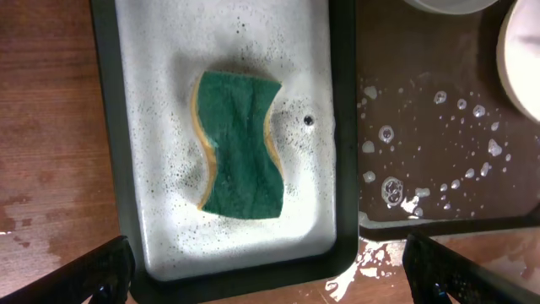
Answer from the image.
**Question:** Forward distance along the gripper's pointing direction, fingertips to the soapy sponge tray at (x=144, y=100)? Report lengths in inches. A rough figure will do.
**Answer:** 6 inches

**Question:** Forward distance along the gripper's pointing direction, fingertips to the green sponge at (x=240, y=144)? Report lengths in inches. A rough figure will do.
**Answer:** 5 inches

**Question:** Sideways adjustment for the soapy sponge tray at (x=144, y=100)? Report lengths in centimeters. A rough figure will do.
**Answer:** left 10 centimeters

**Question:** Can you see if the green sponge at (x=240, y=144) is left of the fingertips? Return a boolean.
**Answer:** true

